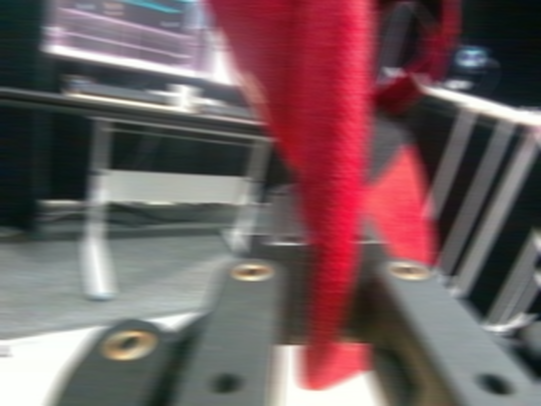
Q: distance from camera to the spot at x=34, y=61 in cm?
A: 122
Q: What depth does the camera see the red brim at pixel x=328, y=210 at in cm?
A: 8
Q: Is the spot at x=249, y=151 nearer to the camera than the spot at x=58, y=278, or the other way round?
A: spot at x=58, y=278
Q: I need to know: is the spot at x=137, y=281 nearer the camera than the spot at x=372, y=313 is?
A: No.
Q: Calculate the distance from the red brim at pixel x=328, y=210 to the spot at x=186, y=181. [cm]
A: 175
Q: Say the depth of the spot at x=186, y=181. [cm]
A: 178
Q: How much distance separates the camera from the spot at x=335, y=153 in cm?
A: 8
